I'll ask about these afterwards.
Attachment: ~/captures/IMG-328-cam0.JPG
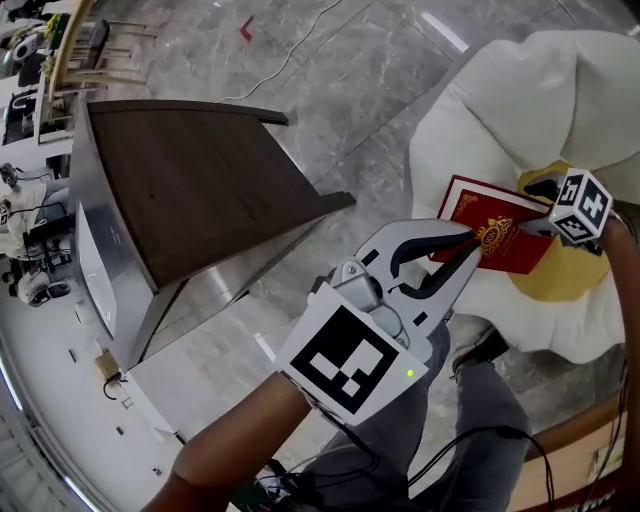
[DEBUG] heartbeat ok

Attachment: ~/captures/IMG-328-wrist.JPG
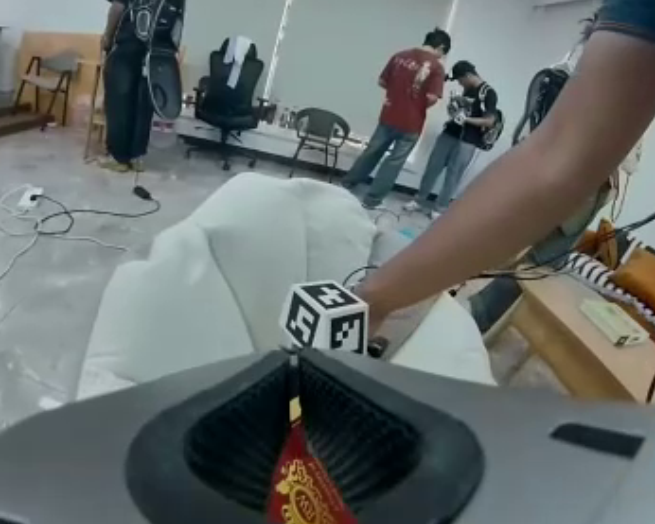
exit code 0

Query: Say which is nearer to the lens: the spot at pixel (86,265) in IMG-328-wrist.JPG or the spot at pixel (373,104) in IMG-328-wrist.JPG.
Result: The spot at pixel (86,265) in IMG-328-wrist.JPG.
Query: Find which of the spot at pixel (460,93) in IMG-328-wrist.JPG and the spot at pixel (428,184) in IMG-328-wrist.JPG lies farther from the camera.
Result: The spot at pixel (428,184) in IMG-328-wrist.JPG.
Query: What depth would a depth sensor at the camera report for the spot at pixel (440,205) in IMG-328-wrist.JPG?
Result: 2.62 metres.
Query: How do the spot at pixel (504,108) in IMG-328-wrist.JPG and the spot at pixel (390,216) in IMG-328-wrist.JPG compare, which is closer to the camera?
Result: The spot at pixel (390,216) in IMG-328-wrist.JPG.
